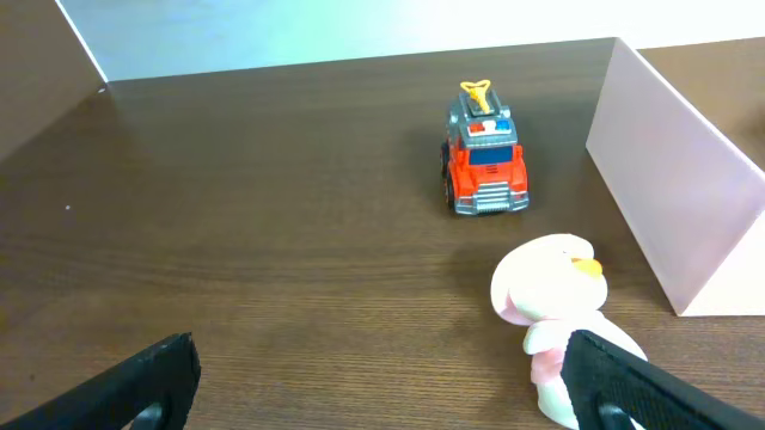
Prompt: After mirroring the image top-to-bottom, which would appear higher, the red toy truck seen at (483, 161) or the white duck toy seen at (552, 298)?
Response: the white duck toy

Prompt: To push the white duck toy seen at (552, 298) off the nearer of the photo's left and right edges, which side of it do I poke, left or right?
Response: left

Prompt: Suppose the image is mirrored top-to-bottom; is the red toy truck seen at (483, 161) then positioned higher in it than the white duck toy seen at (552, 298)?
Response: no

